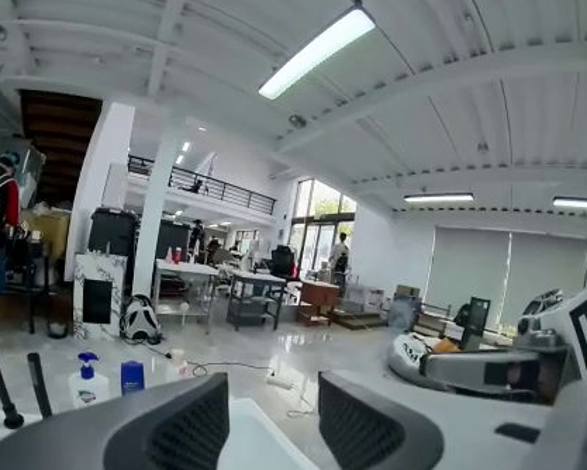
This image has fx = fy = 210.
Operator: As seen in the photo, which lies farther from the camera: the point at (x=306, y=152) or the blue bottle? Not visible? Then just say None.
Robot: Out of the point at (x=306, y=152) and the blue bottle, the one further from the camera is the point at (x=306, y=152).
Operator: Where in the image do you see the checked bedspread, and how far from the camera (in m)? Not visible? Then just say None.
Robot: None
